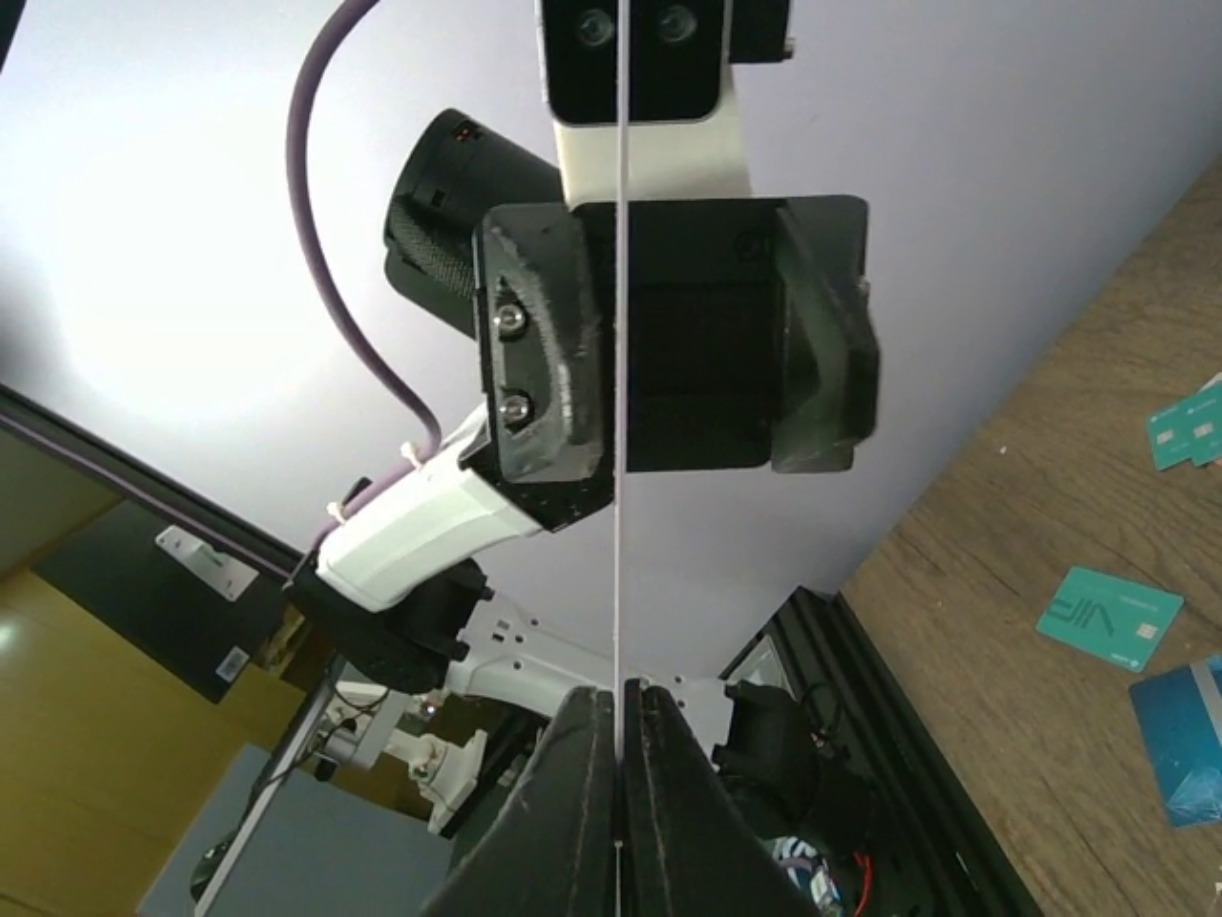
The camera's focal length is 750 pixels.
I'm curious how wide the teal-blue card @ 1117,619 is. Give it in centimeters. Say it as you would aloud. Five centimetres
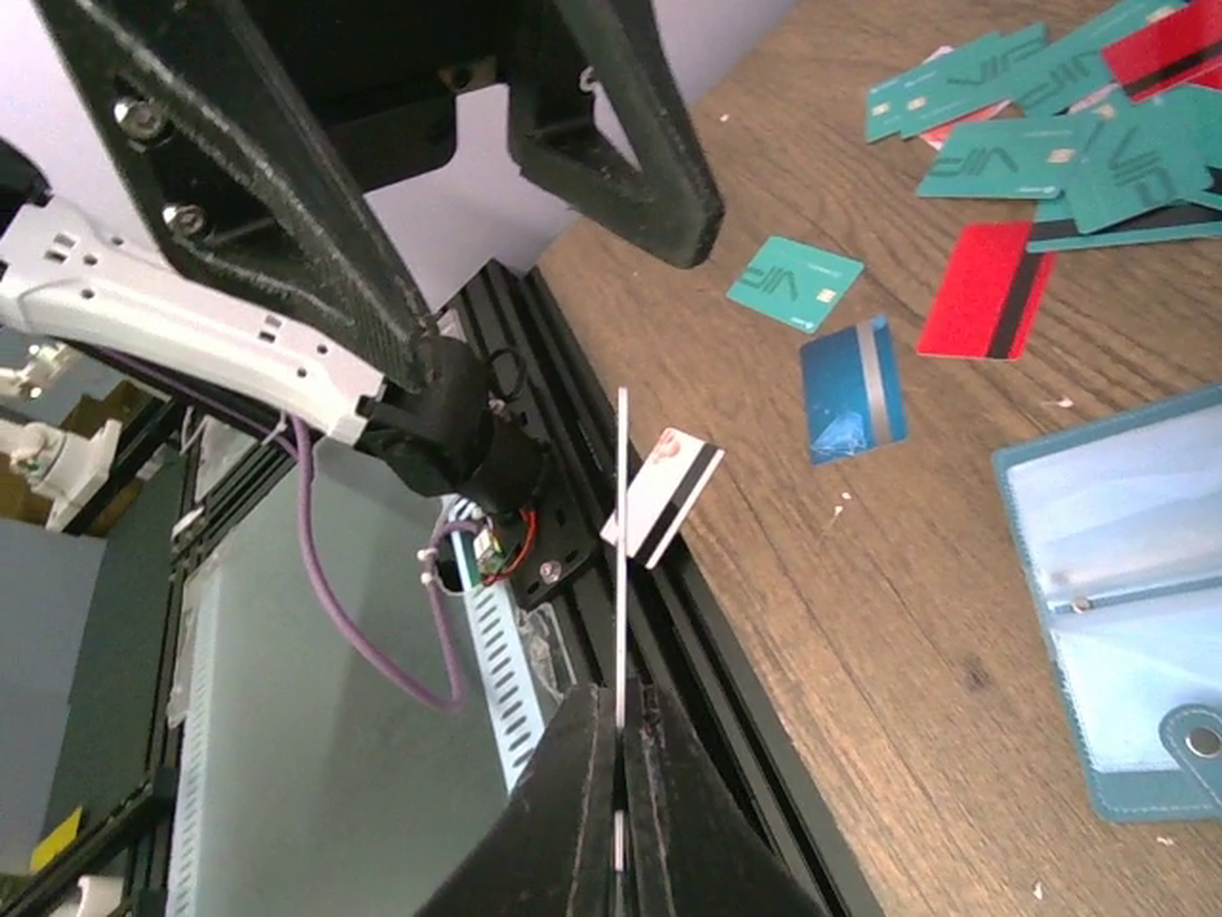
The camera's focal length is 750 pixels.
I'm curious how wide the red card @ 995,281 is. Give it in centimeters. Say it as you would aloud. Five centimetres
